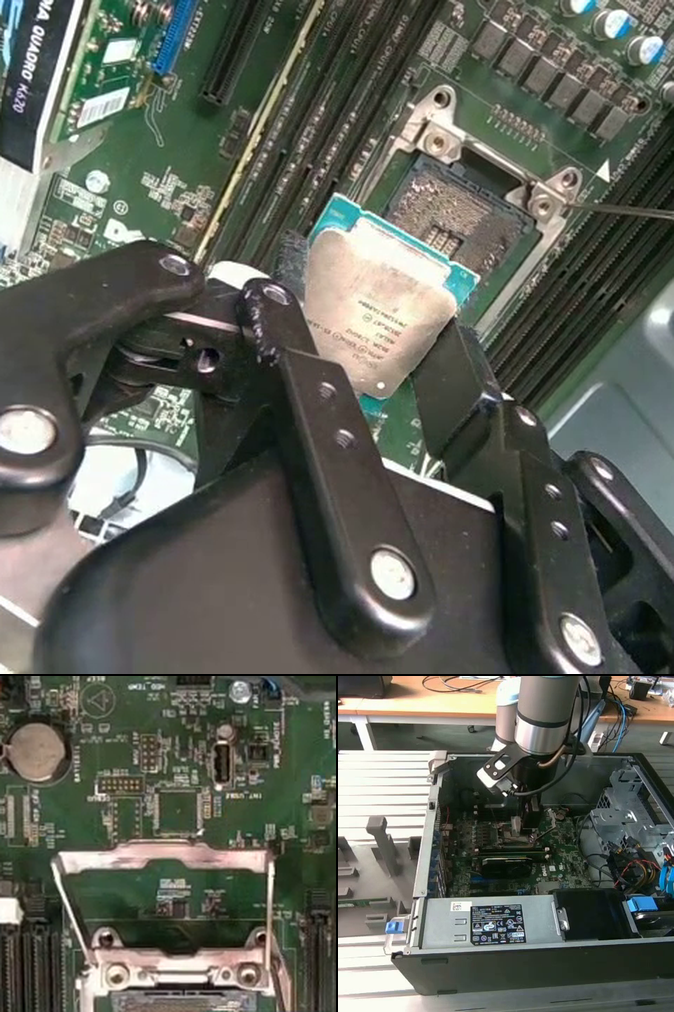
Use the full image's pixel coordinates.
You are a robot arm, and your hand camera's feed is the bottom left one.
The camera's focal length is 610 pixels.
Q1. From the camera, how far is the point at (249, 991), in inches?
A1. 8.3 in

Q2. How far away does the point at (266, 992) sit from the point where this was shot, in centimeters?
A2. 21.2 cm

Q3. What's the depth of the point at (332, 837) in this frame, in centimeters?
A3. 21.4 cm

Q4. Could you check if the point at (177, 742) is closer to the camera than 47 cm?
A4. yep

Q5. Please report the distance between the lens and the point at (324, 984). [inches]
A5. 8.3 in

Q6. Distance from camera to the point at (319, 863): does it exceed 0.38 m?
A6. nope

